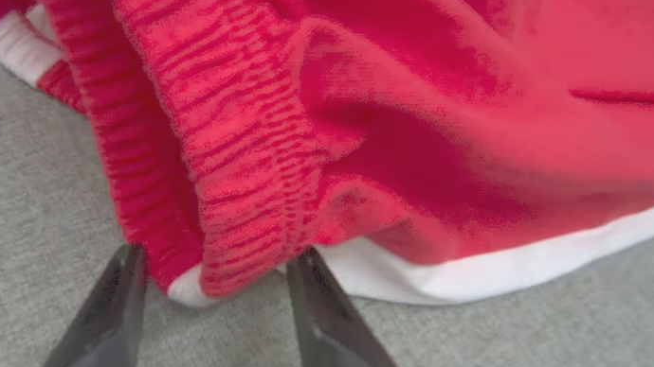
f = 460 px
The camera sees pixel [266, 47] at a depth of eight centimetres.
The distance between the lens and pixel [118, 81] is nine centimetres.
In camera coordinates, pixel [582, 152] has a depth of fourteen centimetres.
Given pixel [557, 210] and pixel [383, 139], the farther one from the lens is pixel [557, 210].
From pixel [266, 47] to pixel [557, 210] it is eleven centimetres.
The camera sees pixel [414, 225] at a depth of twelve centimetres.
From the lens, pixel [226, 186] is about eight centimetres away.
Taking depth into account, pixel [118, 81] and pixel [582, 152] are twelve centimetres apart.
